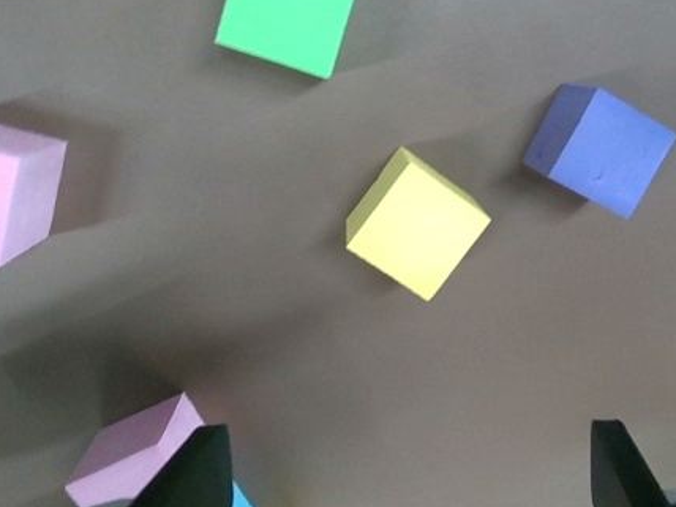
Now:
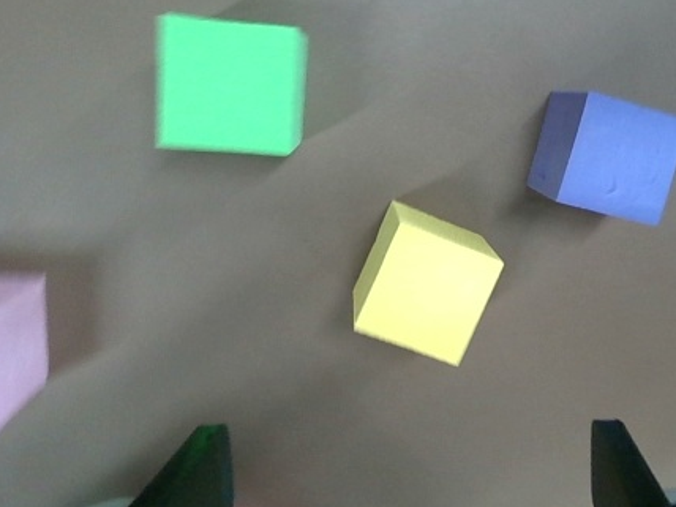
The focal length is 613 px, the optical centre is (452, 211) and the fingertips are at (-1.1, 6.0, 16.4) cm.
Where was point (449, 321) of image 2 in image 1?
[429, 261]
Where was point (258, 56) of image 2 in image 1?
out of view
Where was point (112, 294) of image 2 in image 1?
[128, 171]
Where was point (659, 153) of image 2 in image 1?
[645, 156]
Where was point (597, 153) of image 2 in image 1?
[593, 143]
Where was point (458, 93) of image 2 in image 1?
[481, 65]
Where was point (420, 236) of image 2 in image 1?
[424, 178]
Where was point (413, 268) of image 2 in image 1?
[410, 207]
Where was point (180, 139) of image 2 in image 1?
[233, 42]
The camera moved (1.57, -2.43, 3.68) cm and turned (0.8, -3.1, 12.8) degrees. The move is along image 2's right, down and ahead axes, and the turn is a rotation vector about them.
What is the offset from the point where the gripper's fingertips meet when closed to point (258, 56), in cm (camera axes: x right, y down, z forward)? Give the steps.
Match in image 1: out of view, so can't triangulate
Depth ≈ 28.1 cm
Right of the camera = (x - centre x) * depth / focal length = (258 - 452) * 28.1 / 613 = -8.9 cm
Down from the camera = (y - centre y) * depth / focal length = (56 - 211) * 28.1 / 613 = -7.1 cm
Offset = (right, down, depth) - fingertips = (-8.9, -7.1, 28.1) - (-1.1, 6.0, 16.4) = (-7.8, -13.1, 11.7) cm
Between the fingers? no
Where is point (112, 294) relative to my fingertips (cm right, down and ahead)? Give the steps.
Match in image 1: (128, 171)
Lens distortion: small
With the camera's turn undone = (128, 171) rotated by (-0.8, 3.1, -12.8) degrees = (169, 248)
Disparity in x = 169 - 112 = 57 px
Pixels from centre = 169 - 452 = -283 px
Depth = (focal length * move right - pixels from centre * move ahead) / disparity = (613 * 1.57 - (-283) * 3.68) / 57 = (962.41 - (-1041.44)) / 57 = 2003.85 / 57 = 35.2 cm
Right of the camera = (x - centre x) * depth / focal length = (112 - 452) * 35.2 / 613 = -19.5 cm
Down from the camera = (y - centre y) * depth / focal length = (294 - 211) * 35.2 / 613 = 4.8 cm
Offset = (right, down, depth) - fingertips = (-19.5, 4.8, 35.2) - (-1.1, 6.0, 16.4) = (-18.4, -1.2, 18.8) cm
Between the fingers? no
